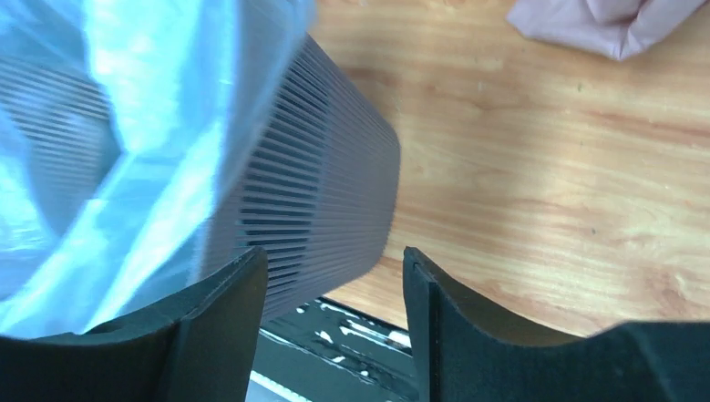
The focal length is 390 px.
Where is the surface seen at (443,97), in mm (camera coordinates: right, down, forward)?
(95, -111, 424)

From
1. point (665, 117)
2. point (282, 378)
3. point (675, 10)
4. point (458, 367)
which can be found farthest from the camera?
point (282, 378)

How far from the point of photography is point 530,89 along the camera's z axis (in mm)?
389

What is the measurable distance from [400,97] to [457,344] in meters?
0.40

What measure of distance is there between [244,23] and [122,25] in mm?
57

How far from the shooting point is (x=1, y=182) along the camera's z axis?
259mm

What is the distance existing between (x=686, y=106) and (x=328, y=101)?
12.25 inches

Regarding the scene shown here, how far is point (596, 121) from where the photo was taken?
364 millimetres

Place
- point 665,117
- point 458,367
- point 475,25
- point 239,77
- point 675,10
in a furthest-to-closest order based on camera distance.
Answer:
1. point 475,25
2. point 665,117
3. point 675,10
4. point 239,77
5. point 458,367

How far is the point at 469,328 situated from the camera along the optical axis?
0.07 metres

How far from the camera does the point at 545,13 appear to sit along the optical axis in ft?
1.22

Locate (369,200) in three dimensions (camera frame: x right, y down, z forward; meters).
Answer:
(0.013, -0.001, 0.365)

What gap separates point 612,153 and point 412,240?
0.20m

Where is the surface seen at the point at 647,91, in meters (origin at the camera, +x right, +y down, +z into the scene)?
(0.261, -0.097, 0.350)

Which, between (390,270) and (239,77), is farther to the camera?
(390,270)

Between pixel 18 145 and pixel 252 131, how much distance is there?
8.46 inches

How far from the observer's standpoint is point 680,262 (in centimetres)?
33.3

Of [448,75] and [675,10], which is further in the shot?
[448,75]

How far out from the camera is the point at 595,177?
362mm

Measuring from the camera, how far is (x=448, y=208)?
414mm

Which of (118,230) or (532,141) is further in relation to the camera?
(532,141)

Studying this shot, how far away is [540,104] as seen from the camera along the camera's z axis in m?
0.39

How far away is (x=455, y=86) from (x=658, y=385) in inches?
16.52
